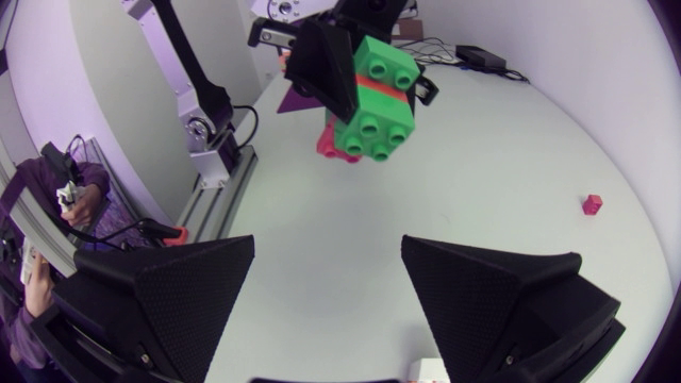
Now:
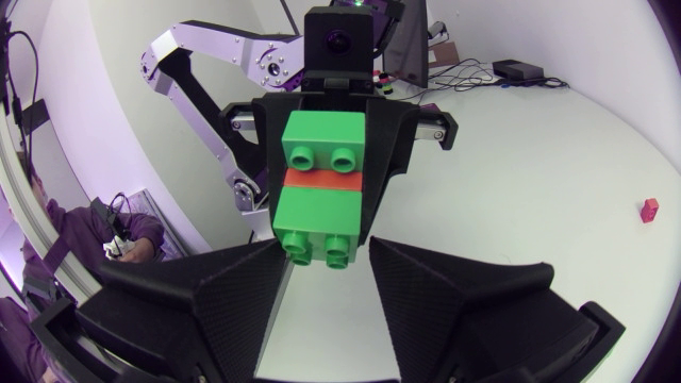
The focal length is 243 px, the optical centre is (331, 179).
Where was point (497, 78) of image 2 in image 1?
[458, 60]
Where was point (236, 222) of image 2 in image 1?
[181, 170]
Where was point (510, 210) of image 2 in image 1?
[452, 177]
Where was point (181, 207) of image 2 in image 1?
[126, 156]
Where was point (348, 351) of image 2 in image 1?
[291, 296]
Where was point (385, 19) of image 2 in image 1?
out of view
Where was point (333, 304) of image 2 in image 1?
[276, 249]
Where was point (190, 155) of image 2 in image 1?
[140, 102]
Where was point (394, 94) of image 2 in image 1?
hidden
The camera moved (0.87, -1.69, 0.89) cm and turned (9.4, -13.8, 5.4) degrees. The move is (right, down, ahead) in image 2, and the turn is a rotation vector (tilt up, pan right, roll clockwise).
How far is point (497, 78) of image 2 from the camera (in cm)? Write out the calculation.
Same point in image 1: (458, 60)
Lens distortion: too large to triangulate
Depth ≈ 76.3 cm
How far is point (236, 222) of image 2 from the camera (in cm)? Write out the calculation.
Same point in image 1: (181, 170)
Lens distortion: too large to triangulate
Depth ≈ 152.0 cm
